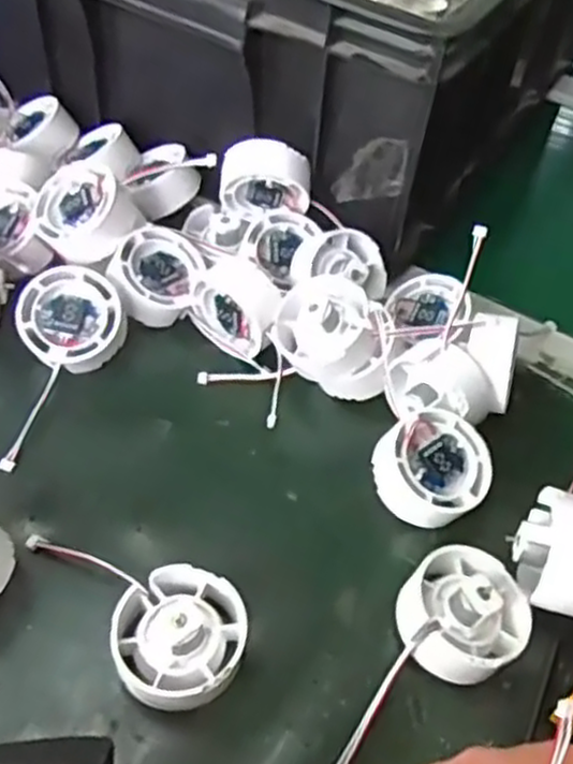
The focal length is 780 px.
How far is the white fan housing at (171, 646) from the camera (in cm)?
32.7
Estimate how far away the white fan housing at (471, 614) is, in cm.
34.5
